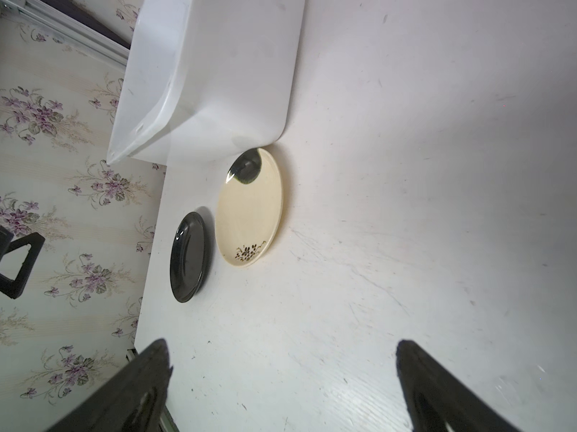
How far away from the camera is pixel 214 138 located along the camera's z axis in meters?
0.283

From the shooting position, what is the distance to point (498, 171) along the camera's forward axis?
0.155m

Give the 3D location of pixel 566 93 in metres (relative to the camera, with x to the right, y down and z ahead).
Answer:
(0.154, -0.064, 0.140)

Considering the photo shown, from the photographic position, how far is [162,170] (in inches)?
28.62

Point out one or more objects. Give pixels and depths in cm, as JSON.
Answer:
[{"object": "cream plate", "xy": [248, 213], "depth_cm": 33.7}, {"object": "bin", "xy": [229, 75], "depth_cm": 23.6}]

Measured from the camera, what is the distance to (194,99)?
217 mm

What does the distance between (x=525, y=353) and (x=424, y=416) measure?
9.9cm

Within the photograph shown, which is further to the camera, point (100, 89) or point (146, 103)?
point (100, 89)

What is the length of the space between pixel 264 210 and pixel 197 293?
0.208m

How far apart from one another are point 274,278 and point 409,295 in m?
0.148

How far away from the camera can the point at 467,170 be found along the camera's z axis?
0.545 ft

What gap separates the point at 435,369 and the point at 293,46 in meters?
0.334

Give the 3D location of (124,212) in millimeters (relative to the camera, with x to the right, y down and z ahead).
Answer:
(-458, -9, 660)

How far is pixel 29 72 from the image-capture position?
529 millimetres

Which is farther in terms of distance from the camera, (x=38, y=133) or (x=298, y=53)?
(x=38, y=133)

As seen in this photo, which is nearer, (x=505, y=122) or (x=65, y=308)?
(x=505, y=122)

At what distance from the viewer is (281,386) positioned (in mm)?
250

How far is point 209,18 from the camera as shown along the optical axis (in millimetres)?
208
